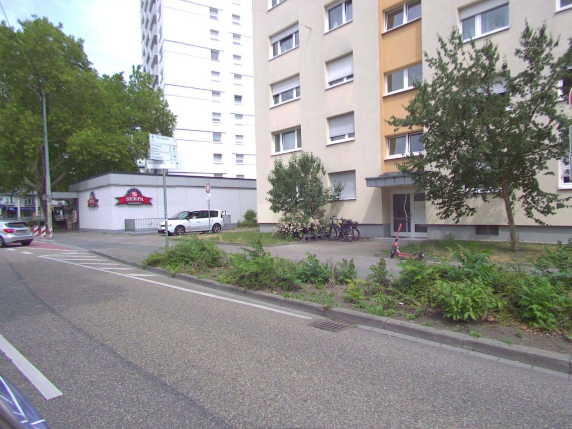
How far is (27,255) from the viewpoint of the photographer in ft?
57.2

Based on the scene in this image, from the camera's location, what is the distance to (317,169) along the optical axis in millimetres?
16694

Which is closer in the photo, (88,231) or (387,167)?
(387,167)

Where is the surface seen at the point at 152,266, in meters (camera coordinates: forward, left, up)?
(10.41, 3.86, -1.46)

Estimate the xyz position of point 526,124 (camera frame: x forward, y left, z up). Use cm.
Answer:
(1028, -701, 254)

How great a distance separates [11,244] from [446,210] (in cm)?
2094

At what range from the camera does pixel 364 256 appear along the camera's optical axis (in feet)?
39.3

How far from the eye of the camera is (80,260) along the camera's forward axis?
575 inches

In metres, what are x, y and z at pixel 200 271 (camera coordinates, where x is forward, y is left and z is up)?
(9.30, 2.22, -1.43)

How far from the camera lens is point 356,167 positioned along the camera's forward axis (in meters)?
16.8

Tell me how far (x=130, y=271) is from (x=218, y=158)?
39.9 metres

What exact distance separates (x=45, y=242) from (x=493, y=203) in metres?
27.0

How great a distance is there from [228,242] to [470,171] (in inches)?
438

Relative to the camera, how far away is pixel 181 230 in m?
24.1

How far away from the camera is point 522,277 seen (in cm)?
517

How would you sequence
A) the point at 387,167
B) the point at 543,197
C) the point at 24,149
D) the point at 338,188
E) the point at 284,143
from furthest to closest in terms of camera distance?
1. the point at 24,149
2. the point at 284,143
3. the point at 338,188
4. the point at 387,167
5. the point at 543,197

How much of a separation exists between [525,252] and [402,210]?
6449 millimetres

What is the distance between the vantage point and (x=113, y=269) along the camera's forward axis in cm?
1172

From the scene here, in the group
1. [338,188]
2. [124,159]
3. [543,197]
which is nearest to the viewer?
[543,197]

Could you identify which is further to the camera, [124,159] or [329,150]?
[124,159]

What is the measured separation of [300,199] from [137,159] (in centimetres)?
2239

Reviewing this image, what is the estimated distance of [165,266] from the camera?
33.8 ft

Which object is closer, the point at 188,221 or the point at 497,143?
the point at 497,143
